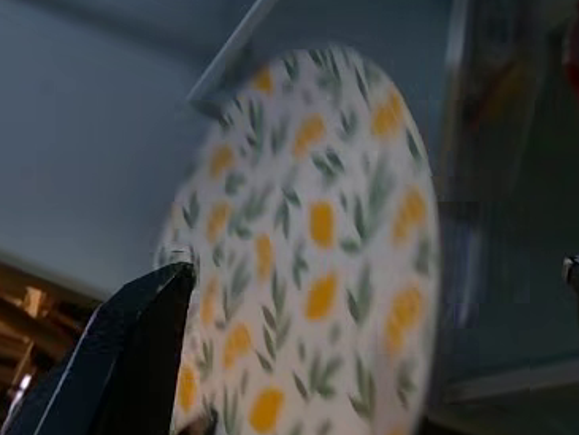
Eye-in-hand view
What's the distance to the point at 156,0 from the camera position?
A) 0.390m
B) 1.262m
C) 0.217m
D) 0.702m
A
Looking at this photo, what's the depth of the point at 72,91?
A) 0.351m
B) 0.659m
A
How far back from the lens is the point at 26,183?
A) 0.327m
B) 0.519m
A
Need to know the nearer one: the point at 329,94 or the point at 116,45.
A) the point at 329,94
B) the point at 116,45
A
